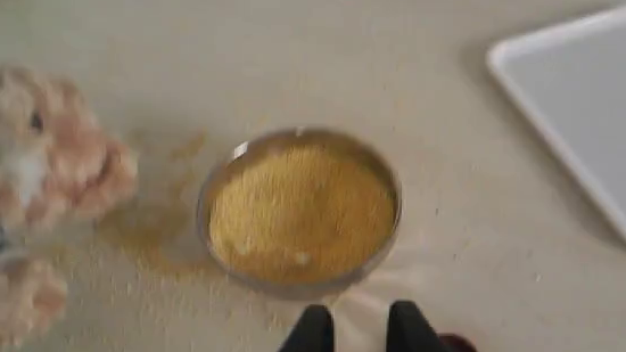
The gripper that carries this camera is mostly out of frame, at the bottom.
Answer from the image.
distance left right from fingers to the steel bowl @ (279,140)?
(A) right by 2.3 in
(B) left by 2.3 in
B
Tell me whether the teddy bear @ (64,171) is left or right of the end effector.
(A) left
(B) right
A
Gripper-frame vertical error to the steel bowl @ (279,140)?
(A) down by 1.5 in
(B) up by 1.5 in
A
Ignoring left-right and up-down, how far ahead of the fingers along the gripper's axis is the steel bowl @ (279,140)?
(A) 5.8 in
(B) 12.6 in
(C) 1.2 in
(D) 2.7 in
B
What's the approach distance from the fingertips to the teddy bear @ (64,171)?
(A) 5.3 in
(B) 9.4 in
B
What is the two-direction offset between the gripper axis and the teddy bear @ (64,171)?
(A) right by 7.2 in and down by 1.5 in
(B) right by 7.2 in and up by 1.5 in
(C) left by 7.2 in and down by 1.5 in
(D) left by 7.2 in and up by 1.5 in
C
